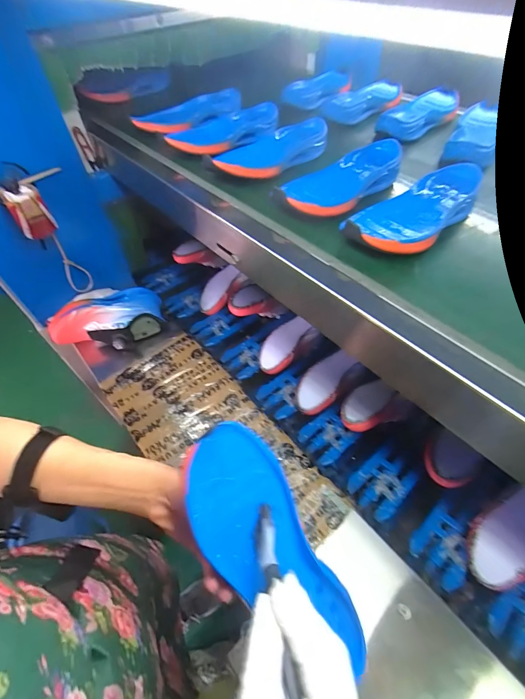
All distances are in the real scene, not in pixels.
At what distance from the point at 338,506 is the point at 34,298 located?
2.890ft

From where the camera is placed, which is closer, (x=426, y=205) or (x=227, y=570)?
(x=227, y=570)

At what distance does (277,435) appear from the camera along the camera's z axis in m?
0.669

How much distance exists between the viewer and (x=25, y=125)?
687 millimetres

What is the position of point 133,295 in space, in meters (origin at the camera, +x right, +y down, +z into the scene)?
(-0.329, -0.139, 0.828)

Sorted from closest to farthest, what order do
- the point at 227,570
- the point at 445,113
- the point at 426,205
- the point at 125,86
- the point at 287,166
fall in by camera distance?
the point at 227,570
the point at 426,205
the point at 287,166
the point at 445,113
the point at 125,86

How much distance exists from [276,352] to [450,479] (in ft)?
1.439

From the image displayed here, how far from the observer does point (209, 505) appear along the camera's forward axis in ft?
1.020

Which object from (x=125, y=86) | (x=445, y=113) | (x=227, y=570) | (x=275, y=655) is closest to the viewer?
(x=275, y=655)

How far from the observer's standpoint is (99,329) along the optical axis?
789 millimetres

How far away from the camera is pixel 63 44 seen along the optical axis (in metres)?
0.627

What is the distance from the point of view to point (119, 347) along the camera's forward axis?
785 millimetres

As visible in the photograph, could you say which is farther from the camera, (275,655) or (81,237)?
(81,237)

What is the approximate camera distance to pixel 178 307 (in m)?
0.947

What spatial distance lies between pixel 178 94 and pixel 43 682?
1.152 meters

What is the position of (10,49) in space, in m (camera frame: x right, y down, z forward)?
(-0.435, -0.517, 0.559)

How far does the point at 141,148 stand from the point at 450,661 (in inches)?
41.07

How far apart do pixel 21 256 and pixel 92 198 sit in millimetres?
216

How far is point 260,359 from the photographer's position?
31.93 inches

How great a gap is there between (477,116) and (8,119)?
0.967 meters

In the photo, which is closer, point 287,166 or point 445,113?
point 287,166

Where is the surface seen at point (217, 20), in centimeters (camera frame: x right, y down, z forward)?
(-10.2, -73.9, 72.8)

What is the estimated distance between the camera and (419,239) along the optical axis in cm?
41.3
